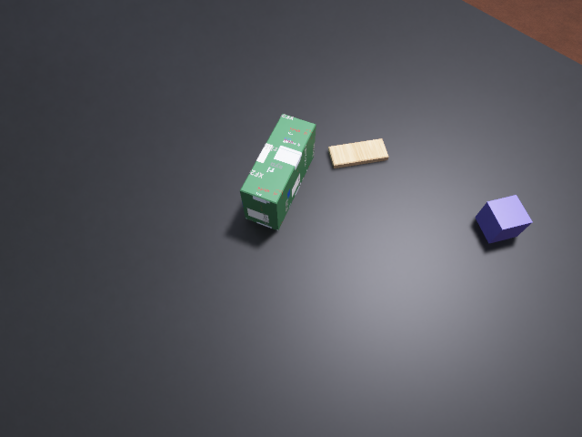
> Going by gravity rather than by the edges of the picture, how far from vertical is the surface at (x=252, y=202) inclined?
0°
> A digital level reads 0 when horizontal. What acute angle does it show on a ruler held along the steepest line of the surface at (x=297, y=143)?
0°
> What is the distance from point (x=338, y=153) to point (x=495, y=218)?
14.0 cm
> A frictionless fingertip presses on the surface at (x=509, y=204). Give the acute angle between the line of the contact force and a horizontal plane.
90°
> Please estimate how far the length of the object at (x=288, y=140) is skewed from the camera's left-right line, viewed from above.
67°
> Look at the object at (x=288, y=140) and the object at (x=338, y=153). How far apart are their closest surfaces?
1.5 cm
